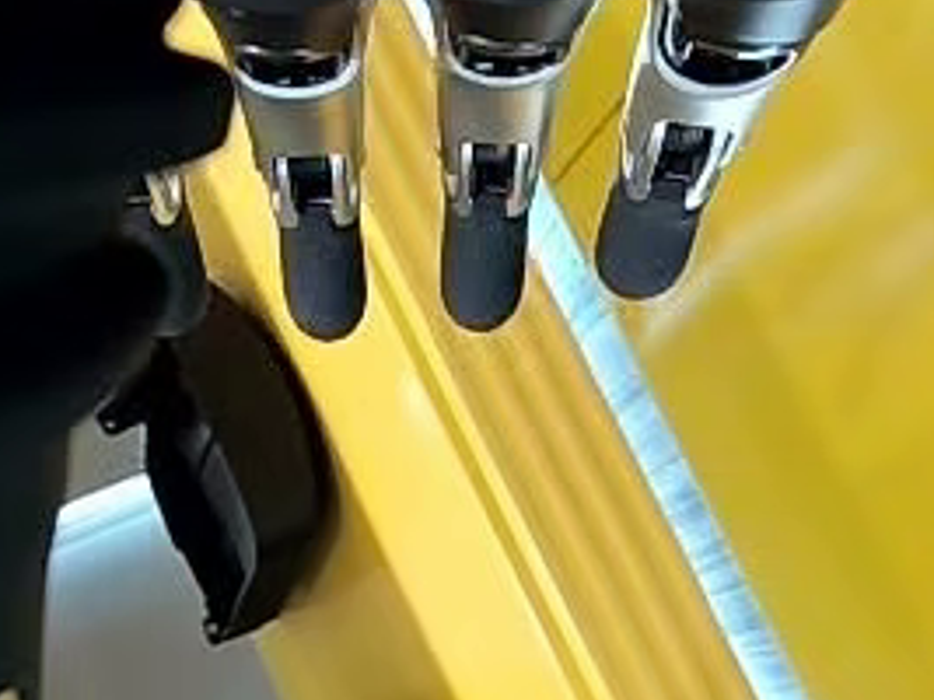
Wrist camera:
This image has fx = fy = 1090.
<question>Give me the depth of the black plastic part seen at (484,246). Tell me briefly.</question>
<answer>17.5 cm, roughly.</answer>
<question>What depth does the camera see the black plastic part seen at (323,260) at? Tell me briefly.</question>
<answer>Maybe 17.4 cm.</answer>
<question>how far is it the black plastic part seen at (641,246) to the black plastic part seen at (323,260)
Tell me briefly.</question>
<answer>Estimated: 4.9 cm.</answer>
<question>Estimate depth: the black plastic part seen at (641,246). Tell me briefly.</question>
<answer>About 16.4 cm.</answer>
